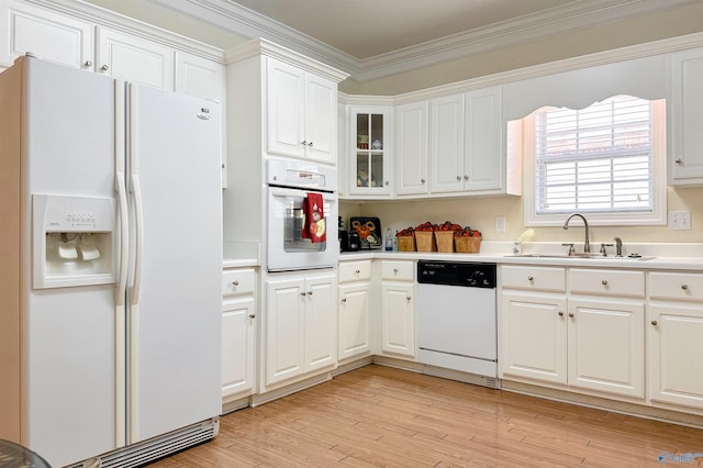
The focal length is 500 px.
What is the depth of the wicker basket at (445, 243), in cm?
409.0
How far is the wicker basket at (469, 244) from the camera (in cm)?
399.6
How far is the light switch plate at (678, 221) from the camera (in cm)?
326.4
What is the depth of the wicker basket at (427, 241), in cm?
420.3
